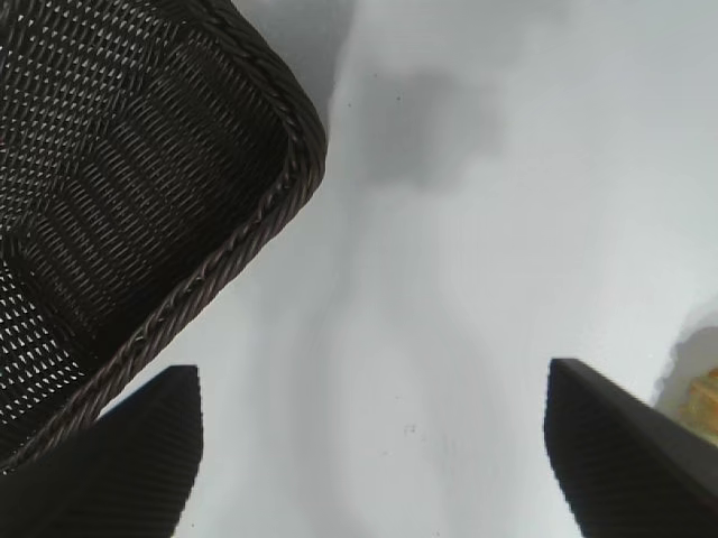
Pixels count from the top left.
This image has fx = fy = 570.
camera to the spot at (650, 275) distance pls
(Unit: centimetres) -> about 31.5 centimetres
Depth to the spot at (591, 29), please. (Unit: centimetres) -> about 32.3 centimetres
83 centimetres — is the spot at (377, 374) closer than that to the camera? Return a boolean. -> true
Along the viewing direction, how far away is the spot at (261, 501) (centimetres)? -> about 36.8 centimetres
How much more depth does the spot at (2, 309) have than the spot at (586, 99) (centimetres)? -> about 5.8 centimetres
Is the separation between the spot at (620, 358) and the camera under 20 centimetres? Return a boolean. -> false
